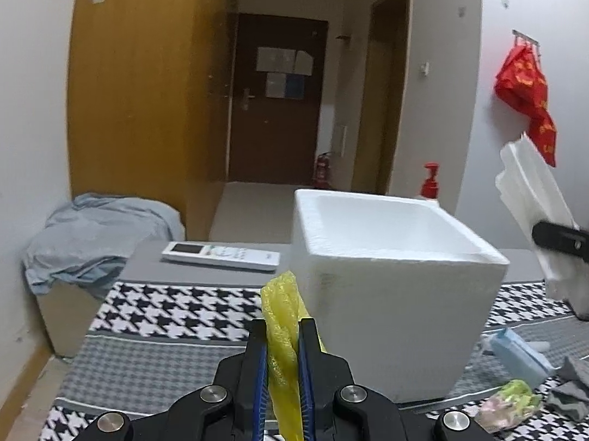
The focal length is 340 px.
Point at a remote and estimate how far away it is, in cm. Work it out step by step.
Location: (222, 254)
Edges: (163, 249), (279, 263)
Size in the image = √((279 − 163)² + (263 − 249)²) = 117 px
Real size ≈ 19.5 cm
Distance = focal length × real size ÷ size in the image = 340 × 19.5 ÷ 117 = 56.7 cm
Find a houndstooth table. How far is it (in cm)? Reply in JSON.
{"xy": [181, 316], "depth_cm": 40.6}
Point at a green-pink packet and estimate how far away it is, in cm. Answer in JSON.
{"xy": [510, 405], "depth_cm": 24.3}
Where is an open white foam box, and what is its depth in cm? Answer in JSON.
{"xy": [393, 278], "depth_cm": 23.3}
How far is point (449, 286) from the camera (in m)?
0.24
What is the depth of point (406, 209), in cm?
37.9
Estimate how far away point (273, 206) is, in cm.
328.6
